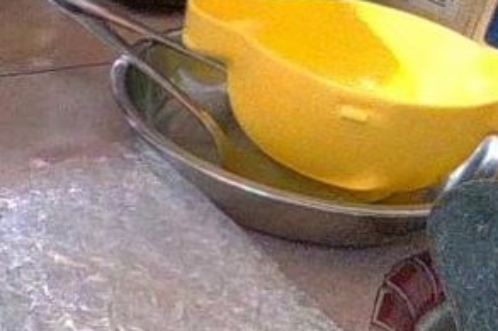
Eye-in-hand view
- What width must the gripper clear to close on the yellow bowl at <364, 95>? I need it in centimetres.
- Close to 11.9 centimetres.
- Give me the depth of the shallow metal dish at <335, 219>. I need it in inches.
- It's 9.0 inches away.
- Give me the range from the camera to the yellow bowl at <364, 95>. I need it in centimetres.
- It's 23.0 centimetres away.
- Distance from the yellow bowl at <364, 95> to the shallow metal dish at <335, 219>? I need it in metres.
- Around 0.043 metres.
